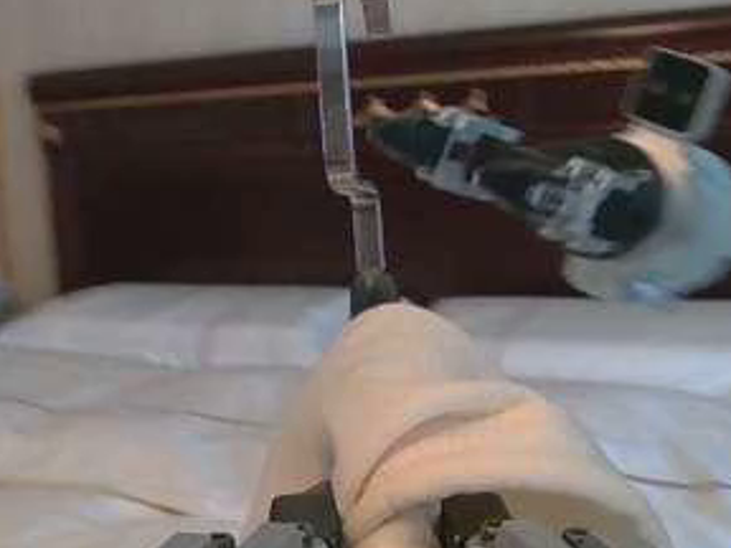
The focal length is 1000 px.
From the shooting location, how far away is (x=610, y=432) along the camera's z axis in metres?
1.144

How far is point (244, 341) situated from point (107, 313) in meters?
0.362

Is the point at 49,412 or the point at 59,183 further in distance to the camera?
the point at 59,183

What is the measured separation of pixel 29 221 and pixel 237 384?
4.366 feet

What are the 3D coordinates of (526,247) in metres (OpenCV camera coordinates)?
(0.317, -0.052, 1.995)

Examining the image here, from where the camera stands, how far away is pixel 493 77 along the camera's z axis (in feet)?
6.407

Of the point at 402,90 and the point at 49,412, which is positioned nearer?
the point at 49,412

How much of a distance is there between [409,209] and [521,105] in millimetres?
310

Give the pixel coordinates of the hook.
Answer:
(336,41)

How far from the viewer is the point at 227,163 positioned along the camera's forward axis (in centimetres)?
221.7

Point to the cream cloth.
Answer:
(397, 409)

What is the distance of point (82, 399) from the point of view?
1.417 m

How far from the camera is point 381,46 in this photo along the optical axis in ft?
6.669

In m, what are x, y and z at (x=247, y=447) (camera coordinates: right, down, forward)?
(-0.140, 0.206, 1.182)

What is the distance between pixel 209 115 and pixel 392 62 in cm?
44.4

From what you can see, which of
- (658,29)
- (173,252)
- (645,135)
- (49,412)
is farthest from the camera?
(173,252)

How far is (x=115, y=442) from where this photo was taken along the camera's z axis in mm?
1214

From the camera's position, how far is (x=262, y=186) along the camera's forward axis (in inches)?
86.26

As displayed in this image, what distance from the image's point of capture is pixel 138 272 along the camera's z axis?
236.3 centimetres
